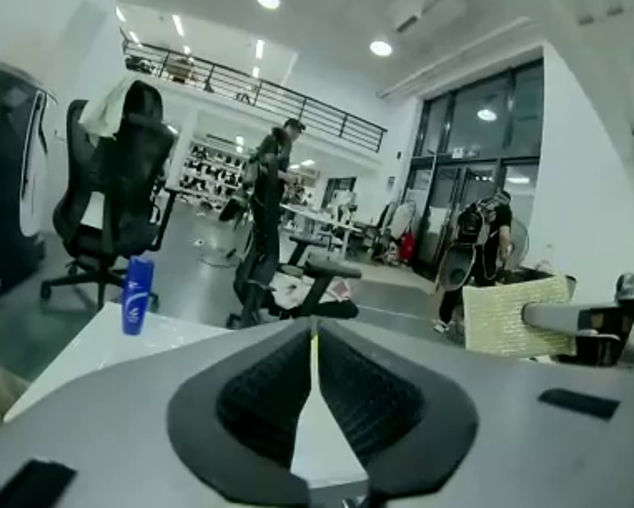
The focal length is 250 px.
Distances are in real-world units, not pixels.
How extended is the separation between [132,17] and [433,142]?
7.68m

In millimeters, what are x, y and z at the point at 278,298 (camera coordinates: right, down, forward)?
(-151, 182, 1012)

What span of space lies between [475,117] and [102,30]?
19.728 ft

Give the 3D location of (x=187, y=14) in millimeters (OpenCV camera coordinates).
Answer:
(-2940, -5203, 3587)

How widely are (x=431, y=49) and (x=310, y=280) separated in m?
5.84

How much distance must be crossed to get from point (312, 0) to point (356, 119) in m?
3.04

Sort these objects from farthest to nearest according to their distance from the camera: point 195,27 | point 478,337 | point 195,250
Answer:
point 195,27, point 195,250, point 478,337

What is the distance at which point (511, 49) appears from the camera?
2.89 m

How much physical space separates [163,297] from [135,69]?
19.236ft

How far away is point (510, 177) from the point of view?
3.54 meters

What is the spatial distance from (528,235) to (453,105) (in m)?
3.60

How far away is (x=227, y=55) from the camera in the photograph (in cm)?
457.7

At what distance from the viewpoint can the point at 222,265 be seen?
2444mm

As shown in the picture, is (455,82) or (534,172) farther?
(455,82)

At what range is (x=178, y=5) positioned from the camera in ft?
11.09

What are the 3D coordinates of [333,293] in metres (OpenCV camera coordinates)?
(0.072, 0.174, 1.105)

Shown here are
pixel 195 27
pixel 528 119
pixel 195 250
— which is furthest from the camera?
pixel 195 27

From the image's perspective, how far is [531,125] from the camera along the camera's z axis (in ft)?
10.11

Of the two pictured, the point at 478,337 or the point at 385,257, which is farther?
the point at 385,257

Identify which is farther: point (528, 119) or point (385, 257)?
point (385, 257)

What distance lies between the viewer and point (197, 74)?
4.47 metres

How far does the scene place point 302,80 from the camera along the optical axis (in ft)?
16.89

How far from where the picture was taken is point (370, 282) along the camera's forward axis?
364.2 centimetres
